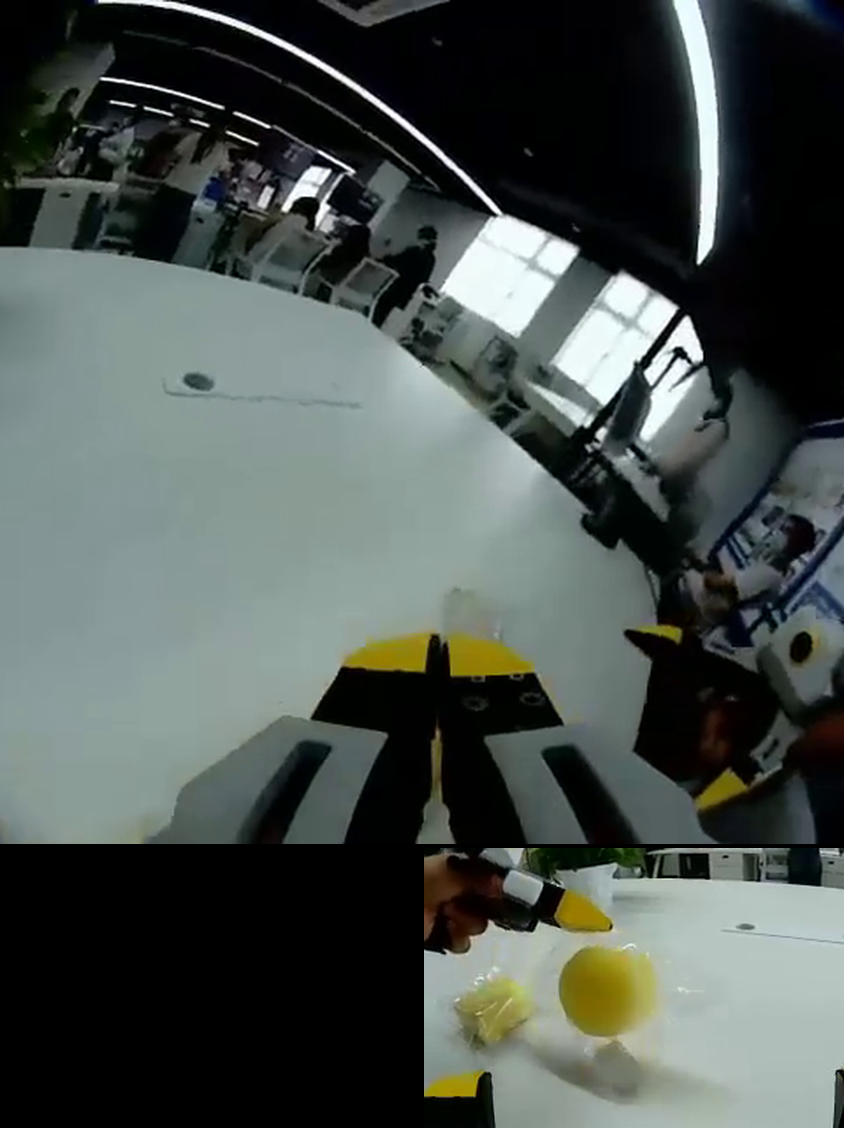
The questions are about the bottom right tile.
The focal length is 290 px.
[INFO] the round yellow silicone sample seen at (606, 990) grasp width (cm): 8
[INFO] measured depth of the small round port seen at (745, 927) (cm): 60
